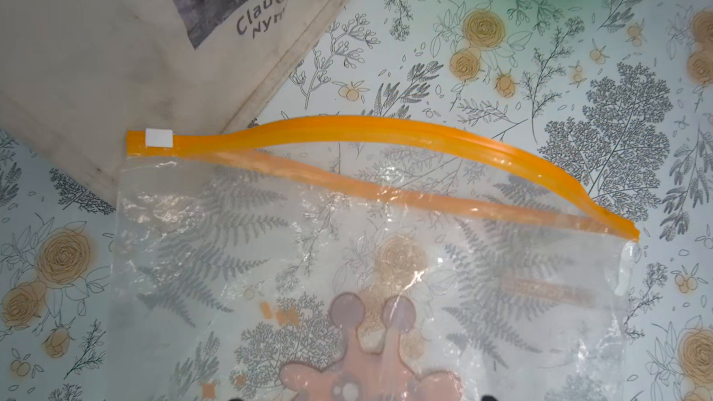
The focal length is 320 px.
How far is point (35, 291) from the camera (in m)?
0.236
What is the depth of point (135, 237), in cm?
24.6
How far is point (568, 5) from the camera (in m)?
0.304
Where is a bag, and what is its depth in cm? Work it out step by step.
Location: (346, 297)
Opposite edges: (111, 314), (623, 320)
Size in pixels = sqrt((623 - 111)**2 + (320 - 314)**2) = 512 px
Actual size ~ 38.5 cm
Distance = focal length * actual size / size in pixels = 320 * 38.5 / 512 = 24.1 cm
